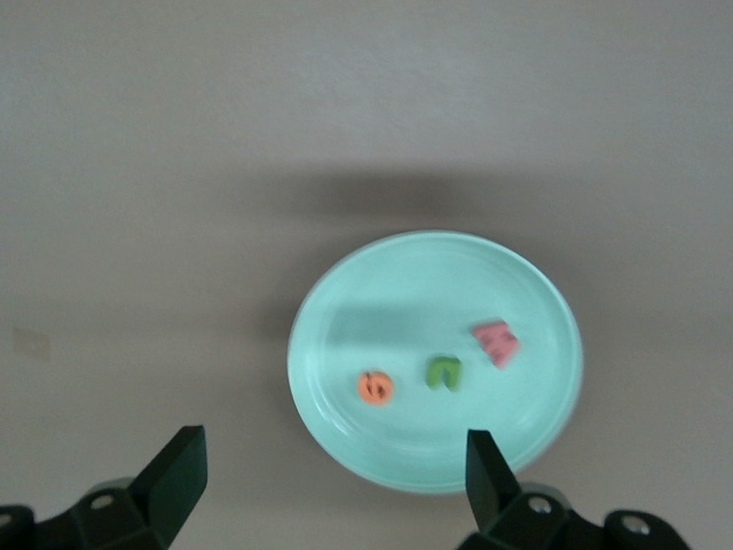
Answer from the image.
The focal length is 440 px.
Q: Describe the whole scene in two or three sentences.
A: A round, light turquoise plate sits on a plain grayish surface with soft shadows around it. On the plate are three small letter-like pieces: an orange rounded one, a green arched one and a pink one. Two dark gripper fingers reach in from the bottom of the view, and a faint tan square patch is on the surface at the left.
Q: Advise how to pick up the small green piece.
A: Pinch it gently by its outer sides.
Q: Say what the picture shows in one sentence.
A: The picture shows a turquoise plate holding three small colorful letter-like pieces on a grayish surface, with black gripper fingers at the bottom edge.
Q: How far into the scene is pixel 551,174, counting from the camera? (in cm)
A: 28.5 centimetres
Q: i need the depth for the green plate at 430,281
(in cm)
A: 30.6 centimetres
